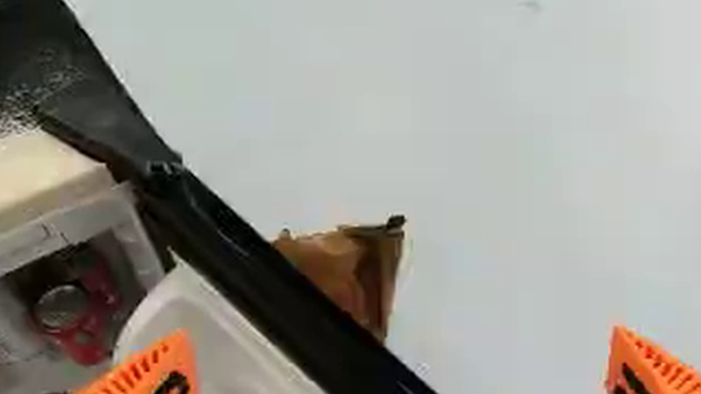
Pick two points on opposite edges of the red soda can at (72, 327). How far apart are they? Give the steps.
Actual size ≈ 5.8 cm
Endpoints: (57, 345), (95, 302)
Size in the image = sqrt((95 - 57)^2 + (345 - 302)^2) = 57 px
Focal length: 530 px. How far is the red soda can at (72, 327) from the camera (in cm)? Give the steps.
Distance = focal length * actual size / size in the image = 530 * 5.8 / 57 = 53.9 cm
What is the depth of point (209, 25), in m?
1.688
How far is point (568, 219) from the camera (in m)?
1.412
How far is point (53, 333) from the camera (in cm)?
55.0
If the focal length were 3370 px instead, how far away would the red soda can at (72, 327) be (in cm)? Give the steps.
Distance = focal length * actual size / size in the image = 3370 * 5.8 / 57 = 342.9 cm
